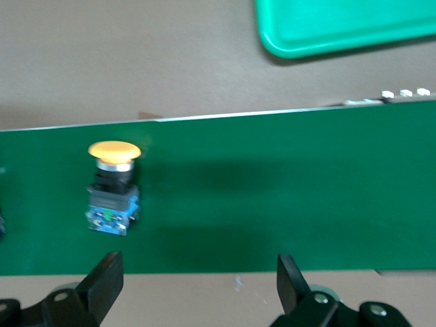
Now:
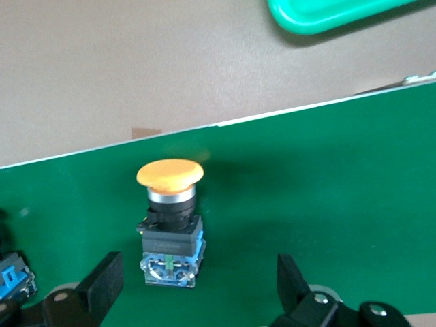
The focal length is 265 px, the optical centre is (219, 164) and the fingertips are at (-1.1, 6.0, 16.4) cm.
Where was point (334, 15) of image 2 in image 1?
[309, 46]
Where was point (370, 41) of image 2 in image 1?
[333, 70]
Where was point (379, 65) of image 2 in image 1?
[337, 88]
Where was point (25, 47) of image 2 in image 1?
[58, 33]
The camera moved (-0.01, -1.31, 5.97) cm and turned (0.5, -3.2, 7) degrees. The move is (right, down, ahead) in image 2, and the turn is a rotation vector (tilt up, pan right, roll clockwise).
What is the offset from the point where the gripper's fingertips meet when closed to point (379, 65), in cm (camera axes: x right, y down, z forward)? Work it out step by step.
Same point in image 1: (337, 88)
Lens distortion: small
Without the rotation = (337, 88) rotated by (-0.5, 3.2, -7) degrees = (344, 74)
Disparity in x = 344 - 379 = -35 px
Pixels from centre = 344 - 219 = 125 px
Depth = (focal length × move right - pixels from centre × move ahead) / disparity = (265 × (-0.01) - 125 × 5.97) / (-35) = (-2.65 - 746.25) / (-35) = -748.9 / (-35) = 21.4 cm
Right of the camera ≈ 13.1 cm
Down from the camera ≈ -8.2 cm
Offset = (right, down, depth) - fingertips = (13.1, -8.2, 21.4) - (-1.1, 6.0, 16.4) = (14.2, -14.2, 5.0) cm
Would closing now pinch that exact spot? no
